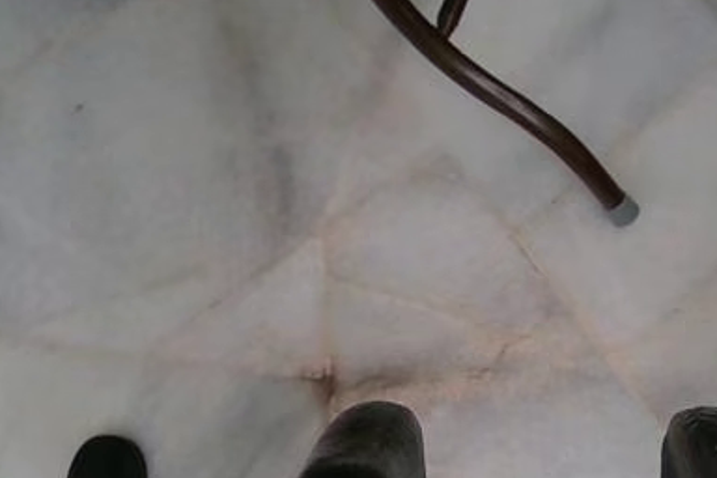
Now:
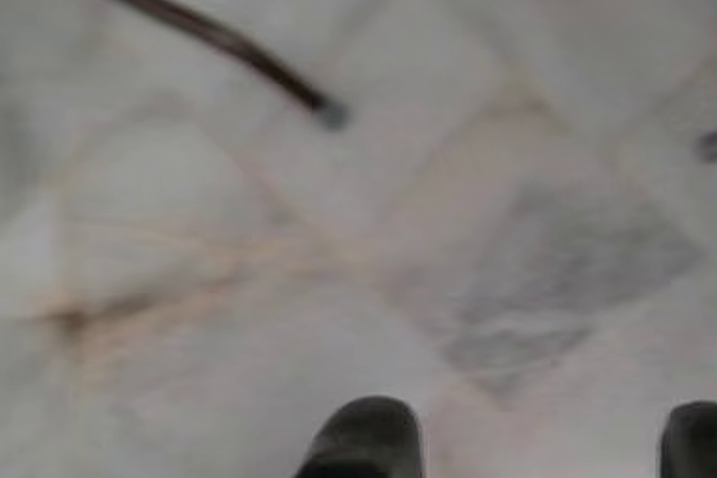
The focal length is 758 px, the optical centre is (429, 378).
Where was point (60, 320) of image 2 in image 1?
[313, 383]
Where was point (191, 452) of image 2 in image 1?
out of view
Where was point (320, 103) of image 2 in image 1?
[617, 194]
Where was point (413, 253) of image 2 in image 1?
[693, 371]
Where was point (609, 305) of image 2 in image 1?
out of view
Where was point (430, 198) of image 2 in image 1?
[714, 314]
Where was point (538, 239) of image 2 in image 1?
out of view
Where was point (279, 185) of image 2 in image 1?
[557, 275]
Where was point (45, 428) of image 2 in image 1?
out of view
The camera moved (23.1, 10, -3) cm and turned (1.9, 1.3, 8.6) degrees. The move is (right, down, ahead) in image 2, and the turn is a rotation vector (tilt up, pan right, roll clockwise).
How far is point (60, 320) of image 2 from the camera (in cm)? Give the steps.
Same point in image 1: (313, 383)
Lens distortion: small
Corrected for the turn = (313, 383) rotated by (-1.9, -1.3, -8.6) degrees = (299, 427)
Disparity in x = 299 − 60 = 239 px
Pixels from centre = 299 − 429 = -130 px
Depth = (focal length × move right − pixels from centre × move ahead) ÷ disparity = (758 × 23.1 − (-130) × (-3)) ÷ 239 = (17509.8 − 390) ÷ 239 = 17119.8 ÷ 239 = 71.6 cm
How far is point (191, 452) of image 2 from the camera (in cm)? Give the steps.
Same point in image 1: out of view, so can't triangulate
Depth by eye ≈ 67.0 cm
